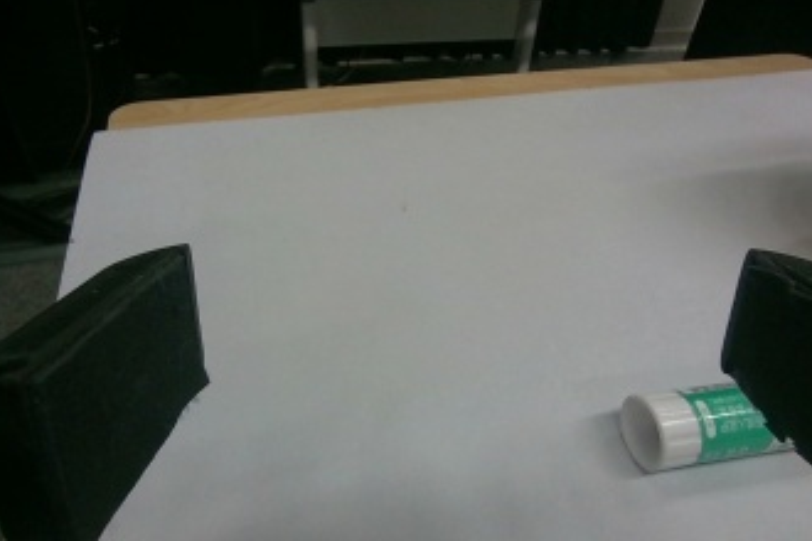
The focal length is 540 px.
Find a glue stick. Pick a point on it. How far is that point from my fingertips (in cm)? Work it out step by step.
Where the fingertips would meet: at (456, 282), depth ≈ 11.4 cm
Glue stick: at (700, 424), depth ≈ 17.8 cm
Ahead = object depth - fingertip depth = 17.8 - 11.4 = 6.4 cm
Right of the fingertips ≈ 8.7 cm
Down from the fingertips ≈ 5.2 cm
Straight-line distance = √(ahead² + right² + down²) = √(6.4² + 8.7² + 5.2²) = 12.0 cm
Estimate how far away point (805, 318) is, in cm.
7.0
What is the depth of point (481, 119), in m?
0.417
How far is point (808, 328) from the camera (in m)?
0.070
